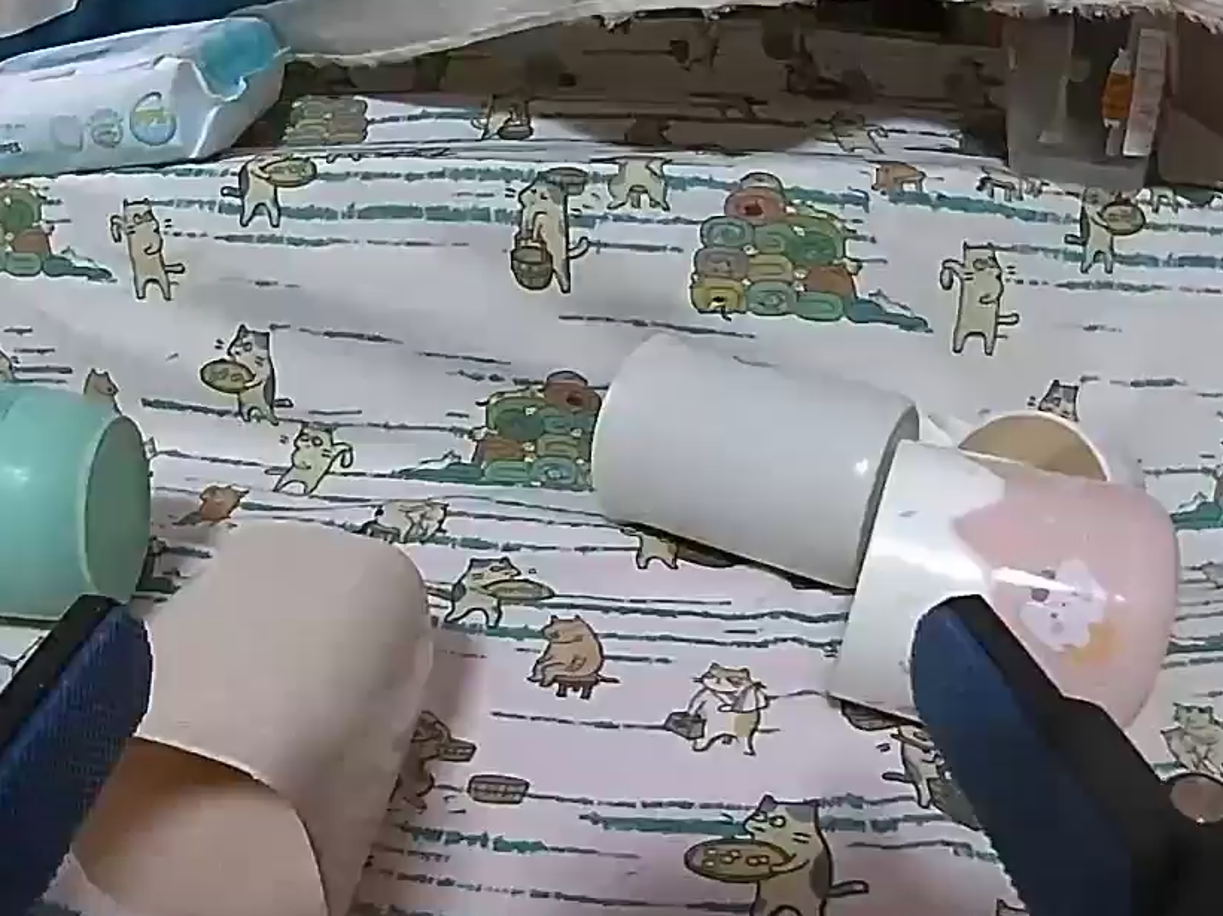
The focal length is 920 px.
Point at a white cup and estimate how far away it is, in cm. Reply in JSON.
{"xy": [761, 463], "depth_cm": 32.5}
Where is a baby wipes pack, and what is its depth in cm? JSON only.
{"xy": [175, 94], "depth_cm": 40.2}
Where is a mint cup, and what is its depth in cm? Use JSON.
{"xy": [9, 498], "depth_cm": 26.6}
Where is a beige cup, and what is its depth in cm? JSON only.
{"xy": [315, 726], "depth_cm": 17.9}
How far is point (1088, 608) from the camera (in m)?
0.20
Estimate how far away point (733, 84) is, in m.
0.52
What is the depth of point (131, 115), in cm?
40.4
